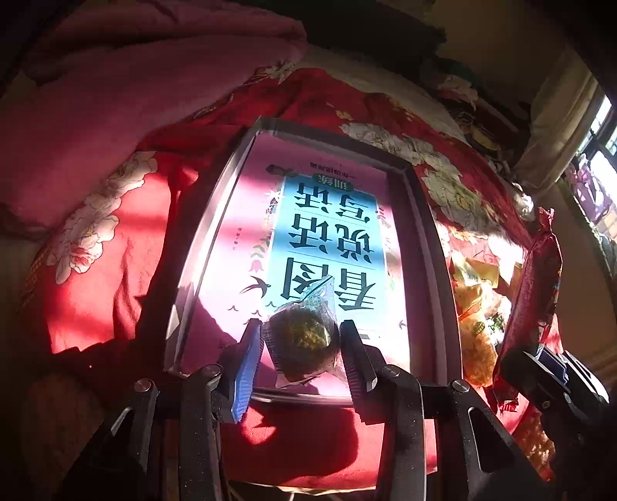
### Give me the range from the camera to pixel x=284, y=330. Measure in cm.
10.6 cm

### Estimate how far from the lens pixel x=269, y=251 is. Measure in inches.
7.8 in

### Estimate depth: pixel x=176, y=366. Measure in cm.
12.7 cm

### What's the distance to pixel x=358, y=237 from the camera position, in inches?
9.1 in

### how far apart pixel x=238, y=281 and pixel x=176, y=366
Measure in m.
0.080 m

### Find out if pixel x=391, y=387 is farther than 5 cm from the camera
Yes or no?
yes

